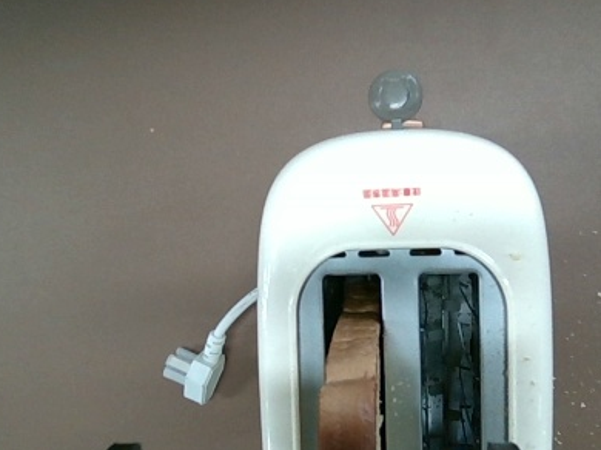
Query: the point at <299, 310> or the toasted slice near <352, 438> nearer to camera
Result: The toasted slice near <352, 438>
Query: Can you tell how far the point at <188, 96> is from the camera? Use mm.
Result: 432 millimetres
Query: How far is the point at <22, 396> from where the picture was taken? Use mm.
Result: 469 millimetres
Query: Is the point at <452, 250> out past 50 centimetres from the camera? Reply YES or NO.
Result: NO
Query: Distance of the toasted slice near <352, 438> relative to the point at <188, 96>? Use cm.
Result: 31 centimetres
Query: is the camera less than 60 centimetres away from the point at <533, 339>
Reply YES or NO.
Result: YES
